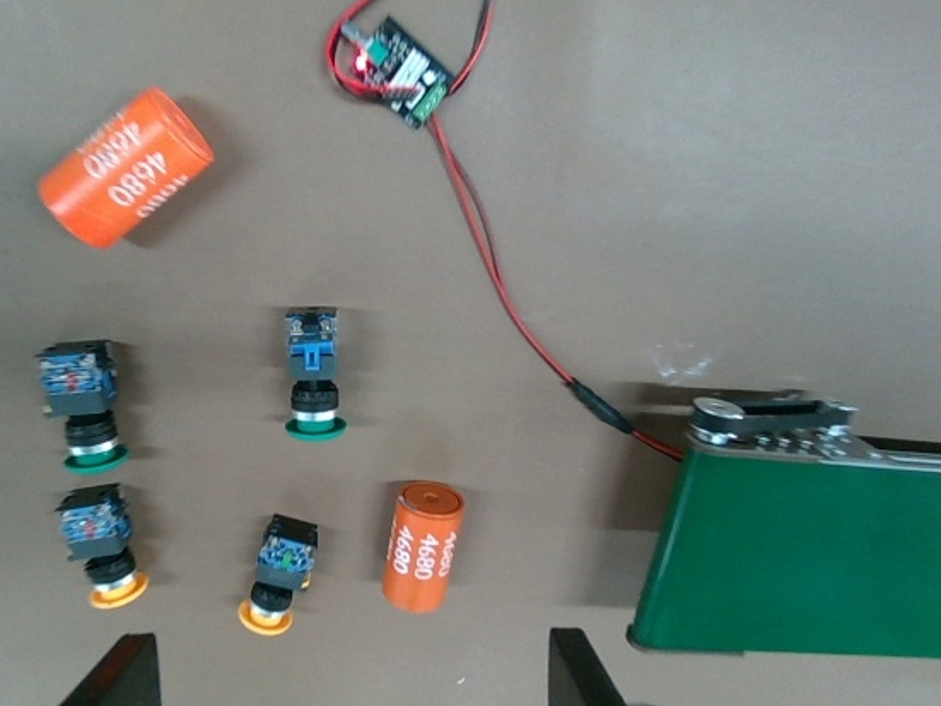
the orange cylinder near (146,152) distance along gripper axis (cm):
18
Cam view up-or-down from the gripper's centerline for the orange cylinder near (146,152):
up
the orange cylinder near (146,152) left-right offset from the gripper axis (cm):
12 left
